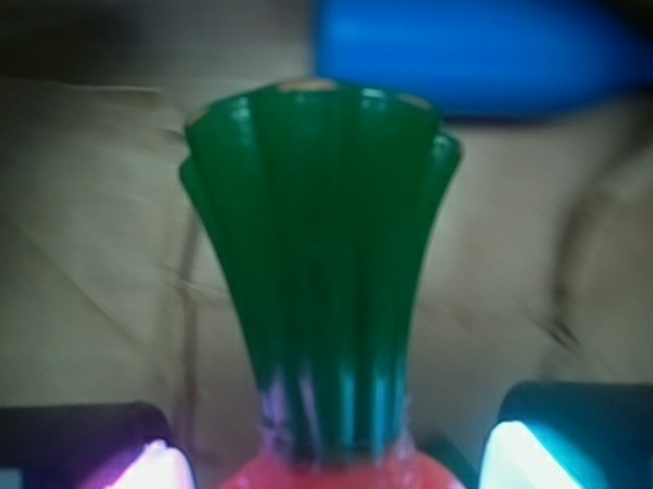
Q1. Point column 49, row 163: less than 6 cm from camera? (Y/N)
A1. N

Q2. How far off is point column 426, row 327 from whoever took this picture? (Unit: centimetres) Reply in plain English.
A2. The camera is separated from point column 426, row 327 by 15.3 cm.

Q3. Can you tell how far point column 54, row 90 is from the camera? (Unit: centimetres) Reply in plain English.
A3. Point column 54, row 90 appears at a camera distance of 13.6 cm.

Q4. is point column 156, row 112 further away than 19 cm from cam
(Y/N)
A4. N

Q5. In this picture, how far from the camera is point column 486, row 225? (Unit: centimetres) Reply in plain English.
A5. By my estimate, point column 486, row 225 is 15.4 cm from the camera.

